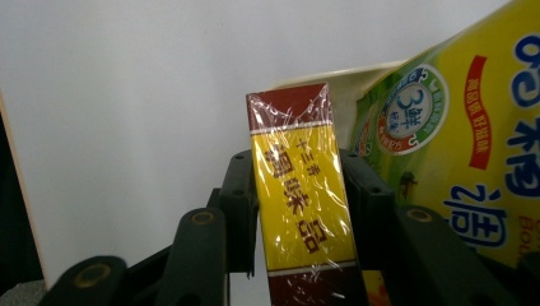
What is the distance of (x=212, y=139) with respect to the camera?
203 millimetres

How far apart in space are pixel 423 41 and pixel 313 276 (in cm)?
22.3

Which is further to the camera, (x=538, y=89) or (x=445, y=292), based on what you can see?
(x=538, y=89)

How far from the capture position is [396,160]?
0.126m

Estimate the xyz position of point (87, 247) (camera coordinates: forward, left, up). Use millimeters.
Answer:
(194, 129, -67)

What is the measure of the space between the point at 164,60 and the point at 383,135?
0.513 ft

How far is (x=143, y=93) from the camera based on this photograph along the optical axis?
19.7 cm

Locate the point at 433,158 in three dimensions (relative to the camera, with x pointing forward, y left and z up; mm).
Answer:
(107, -64, -2)

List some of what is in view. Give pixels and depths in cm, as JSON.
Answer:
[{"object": "yellow-and-brown wrapped box", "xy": [299, 191], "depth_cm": 7.8}]

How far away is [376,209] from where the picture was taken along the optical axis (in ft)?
0.241

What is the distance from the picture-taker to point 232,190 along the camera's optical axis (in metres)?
0.077

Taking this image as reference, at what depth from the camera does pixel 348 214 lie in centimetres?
7.7

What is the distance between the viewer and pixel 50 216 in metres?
0.191

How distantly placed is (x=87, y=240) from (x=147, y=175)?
2.42 inches

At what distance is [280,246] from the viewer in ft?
0.249

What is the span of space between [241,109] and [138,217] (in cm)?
10.8

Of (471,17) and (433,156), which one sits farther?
(471,17)

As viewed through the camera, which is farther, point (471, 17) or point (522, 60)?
point (471, 17)
